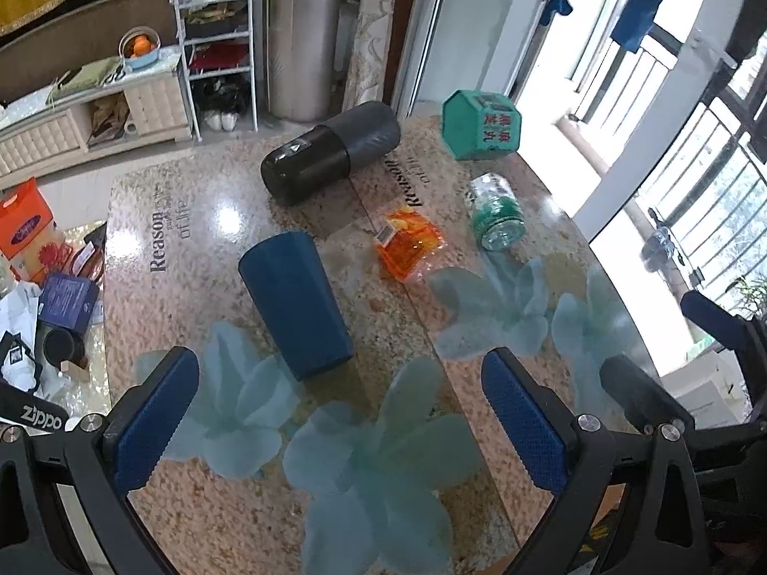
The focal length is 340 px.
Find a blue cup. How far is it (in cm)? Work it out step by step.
Pixel: (283, 273)
Opposite edges: (269, 238), (322, 372)
Span in pixels = √((322 − 269)² + (372 − 238)²) = 144 px
Physical span ≈ 11.7 cm
Depth = focal length × physical span ÷ span in pixels = 340 × 11.7 ÷ 144 = 27.6 cm
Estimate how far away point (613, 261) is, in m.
1.464
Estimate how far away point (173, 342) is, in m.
0.293
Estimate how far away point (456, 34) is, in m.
1.323
